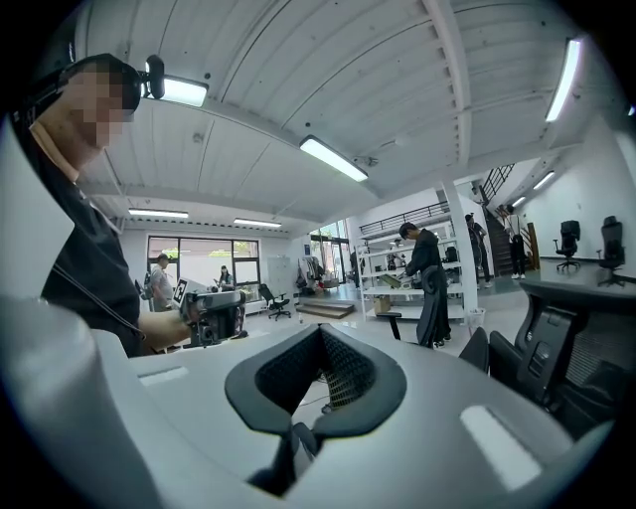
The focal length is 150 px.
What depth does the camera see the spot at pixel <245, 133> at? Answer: It's about 142.2 centimetres away.
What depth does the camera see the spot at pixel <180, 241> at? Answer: It's about 350.0 centimetres away.
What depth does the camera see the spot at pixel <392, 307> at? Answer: It's about 308.0 centimetres away.
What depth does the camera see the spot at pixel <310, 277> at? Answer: It's about 581.1 centimetres away.
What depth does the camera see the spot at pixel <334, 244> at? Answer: It's about 589.3 centimetres away.
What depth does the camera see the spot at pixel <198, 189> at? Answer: It's about 220.8 centimetres away.
